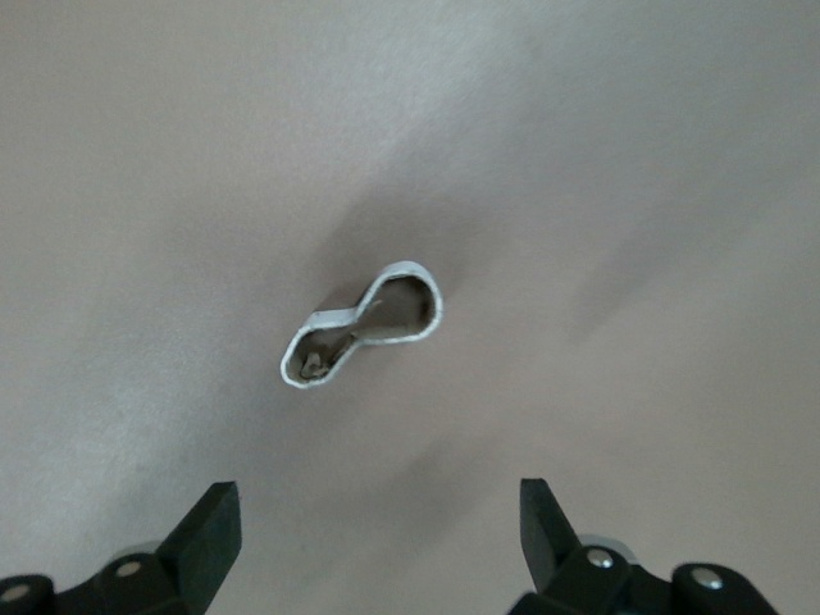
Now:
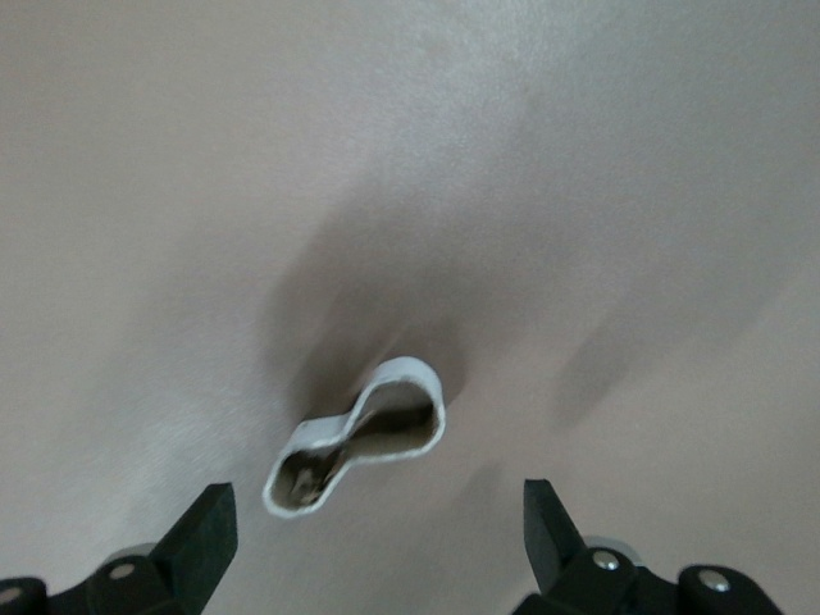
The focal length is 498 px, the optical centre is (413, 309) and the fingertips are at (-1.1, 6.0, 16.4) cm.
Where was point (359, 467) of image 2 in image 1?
[365, 347]
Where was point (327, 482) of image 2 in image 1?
[336, 359]
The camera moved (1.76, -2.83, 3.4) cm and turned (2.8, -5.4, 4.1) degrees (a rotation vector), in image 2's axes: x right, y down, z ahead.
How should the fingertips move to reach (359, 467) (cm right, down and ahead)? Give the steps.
Same point in image 1: (365, 347)
Lens distortion: small
Without the rotation = (365, 347) rotated by (-2.8, 5.4, -4.1) degrees = (416, 373)
Shift in y = 373 - 467 = -94 px
Pixels from centre = 373 - 309 = 64 px
Depth = (focal length * move down - pixels from centre * move ahead) / shift = (498 * (-2.83) - 64 * 3.4) / (-94) = (-1409.34 - 217.6) / (-94) = -1626.94 / (-94) = 17.3 cm
Right of the camera = (x - centre x) * depth / focal length = (359 - 413) * 17.3 / 498 = -1.9 cm
Down from the camera = (y - centre y) * depth / focal length = (467 - 309) * 17.3 / 498 = 5.5 cm
From the fingertips = (right, down, depth) - fingertips = (-1.9, 5.5, 17.3) - (-1.1, 6.0, 16.4) = (-0.8, -0.5, 0.9) cm
Would closing now pinch that exact spot? maybe
